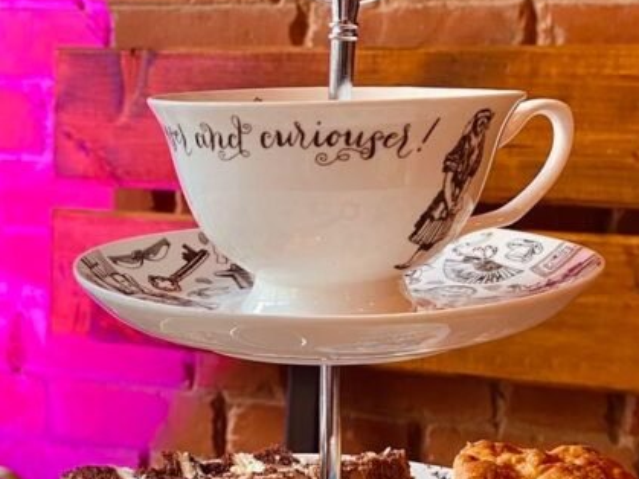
**Could you estimate how far the teacup saucer is from the camera? Measure in cm. Just the number.**
61.2

**Between the white teacup seen at (345, 182) and the teacup saucer seen at (435, 289), what's the distance? Measure in cm. Just the number.**
9.4

